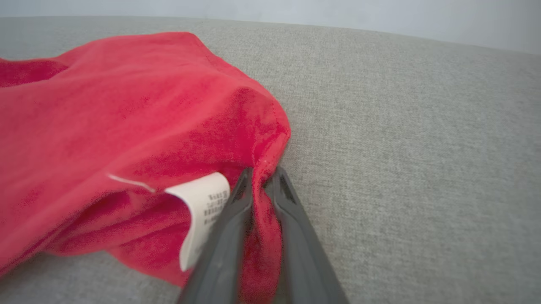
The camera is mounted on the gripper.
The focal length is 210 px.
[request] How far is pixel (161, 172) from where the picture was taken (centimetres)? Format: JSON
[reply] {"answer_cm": 7.9}
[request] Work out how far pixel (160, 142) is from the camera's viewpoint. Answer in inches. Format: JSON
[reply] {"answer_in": 3.1}
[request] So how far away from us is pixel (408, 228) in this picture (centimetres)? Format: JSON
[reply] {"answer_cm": 8.9}
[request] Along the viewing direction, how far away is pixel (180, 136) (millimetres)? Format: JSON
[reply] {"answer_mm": 83}
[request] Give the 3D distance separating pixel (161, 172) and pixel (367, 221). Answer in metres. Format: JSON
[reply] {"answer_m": 0.088}
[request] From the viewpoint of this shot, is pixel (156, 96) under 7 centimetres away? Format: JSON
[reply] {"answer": false}
